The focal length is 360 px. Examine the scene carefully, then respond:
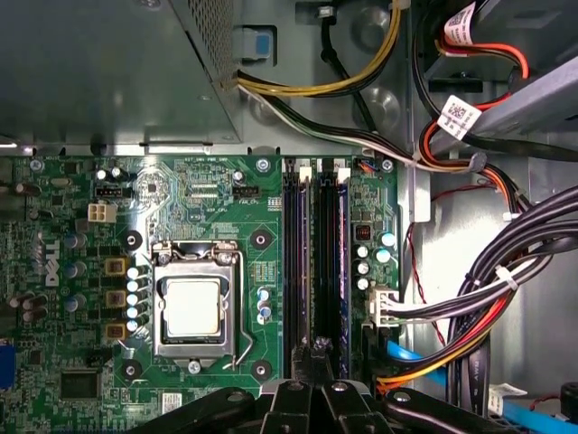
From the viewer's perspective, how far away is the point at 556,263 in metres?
0.228

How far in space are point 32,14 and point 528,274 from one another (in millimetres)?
193

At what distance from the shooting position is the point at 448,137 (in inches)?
6.73

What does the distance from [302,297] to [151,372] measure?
3.86 inches

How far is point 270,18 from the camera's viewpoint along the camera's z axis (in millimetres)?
225

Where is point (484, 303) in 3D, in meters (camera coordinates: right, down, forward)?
(0.086, 0.036, 0.156)

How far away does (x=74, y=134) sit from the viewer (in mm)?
197

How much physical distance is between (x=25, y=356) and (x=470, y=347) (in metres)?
0.240

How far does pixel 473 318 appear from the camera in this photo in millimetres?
161

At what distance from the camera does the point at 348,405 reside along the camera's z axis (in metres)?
0.098

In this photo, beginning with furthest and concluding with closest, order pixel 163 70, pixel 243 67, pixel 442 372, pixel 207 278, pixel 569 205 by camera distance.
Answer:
1. pixel 243 67
2. pixel 207 278
3. pixel 442 372
4. pixel 569 205
5. pixel 163 70

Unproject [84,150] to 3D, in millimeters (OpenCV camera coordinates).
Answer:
(-127, -44, 219)

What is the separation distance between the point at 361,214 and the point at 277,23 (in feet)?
0.432

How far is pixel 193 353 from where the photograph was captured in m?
0.202

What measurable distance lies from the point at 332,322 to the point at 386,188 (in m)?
0.083

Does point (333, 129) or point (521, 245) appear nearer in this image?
point (521, 245)

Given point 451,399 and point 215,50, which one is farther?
point 451,399

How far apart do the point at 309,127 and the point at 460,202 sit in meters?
0.109

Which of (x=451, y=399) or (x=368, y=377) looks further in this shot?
(x=368, y=377)

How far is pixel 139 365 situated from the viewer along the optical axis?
20.5cm

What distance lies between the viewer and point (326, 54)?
0.730 ft

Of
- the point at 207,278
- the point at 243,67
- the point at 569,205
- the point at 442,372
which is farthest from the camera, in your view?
the point at 243,67

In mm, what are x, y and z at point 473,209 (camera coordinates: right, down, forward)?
(119, -8, 229)
